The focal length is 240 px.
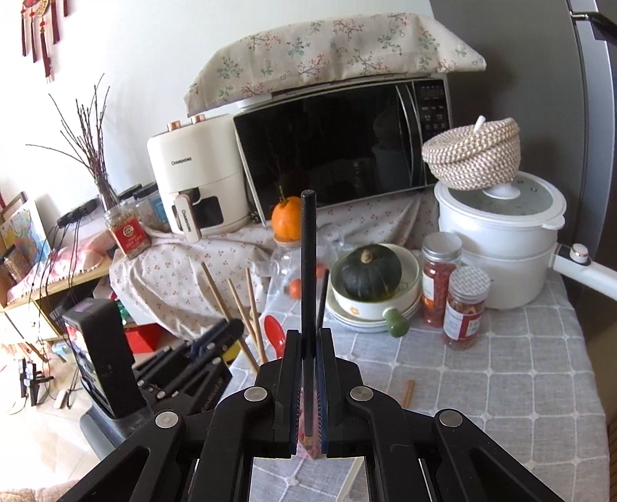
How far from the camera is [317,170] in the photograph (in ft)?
1.858

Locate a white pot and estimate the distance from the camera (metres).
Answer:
[501, 247], 0.330 metres

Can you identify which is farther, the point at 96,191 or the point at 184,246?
the point at 96,191

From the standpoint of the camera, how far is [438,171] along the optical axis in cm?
39.9

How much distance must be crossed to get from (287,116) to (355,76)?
0.155 m

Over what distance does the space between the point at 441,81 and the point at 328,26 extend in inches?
10.14

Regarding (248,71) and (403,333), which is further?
(248,71)

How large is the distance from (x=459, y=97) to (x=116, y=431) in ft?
2.711

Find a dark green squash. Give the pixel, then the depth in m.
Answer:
(370,272), 0.419 m

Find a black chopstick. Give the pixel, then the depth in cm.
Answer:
(307, 251), 11.6 cm

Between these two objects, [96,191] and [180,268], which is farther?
[96,191]

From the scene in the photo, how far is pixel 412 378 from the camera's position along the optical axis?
0.355 meters

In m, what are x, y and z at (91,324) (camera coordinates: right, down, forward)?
(-0.114, 0.034, 0.112)

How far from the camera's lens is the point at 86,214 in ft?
2.665

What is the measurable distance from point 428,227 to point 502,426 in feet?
1.748

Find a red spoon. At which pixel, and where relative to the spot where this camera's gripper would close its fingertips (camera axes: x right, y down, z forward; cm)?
(275, 328), offset (-3.9, 3.9, 17.3)

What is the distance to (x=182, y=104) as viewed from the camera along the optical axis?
2.314ft

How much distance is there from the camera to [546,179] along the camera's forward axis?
1.412 feet

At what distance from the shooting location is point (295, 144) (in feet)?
1.737

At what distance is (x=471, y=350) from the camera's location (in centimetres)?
35.9

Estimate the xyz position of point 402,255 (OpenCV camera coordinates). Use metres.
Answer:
(0.160, -0.007, 0.468)
